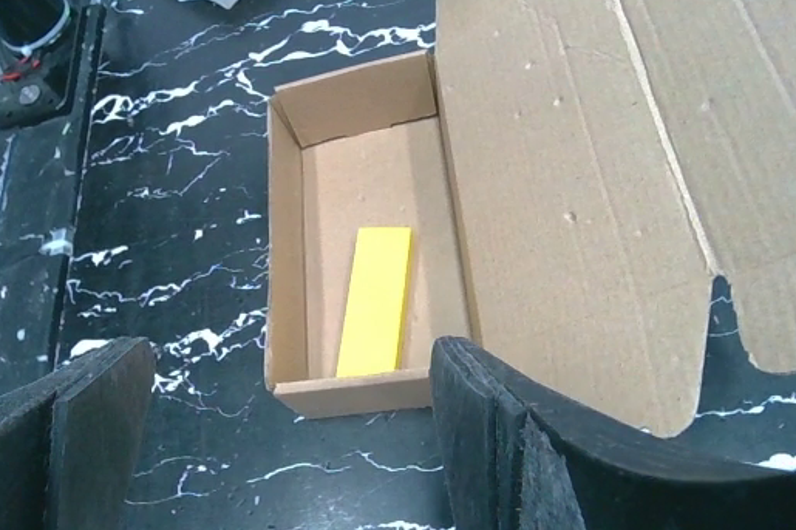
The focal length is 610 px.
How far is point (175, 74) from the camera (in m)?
0.462
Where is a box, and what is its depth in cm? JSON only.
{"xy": [594, 152], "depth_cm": 23.4}
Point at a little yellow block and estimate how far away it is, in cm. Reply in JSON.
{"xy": [382, 260], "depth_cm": 32.2}
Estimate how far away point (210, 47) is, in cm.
46.3
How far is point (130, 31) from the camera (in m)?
0.503
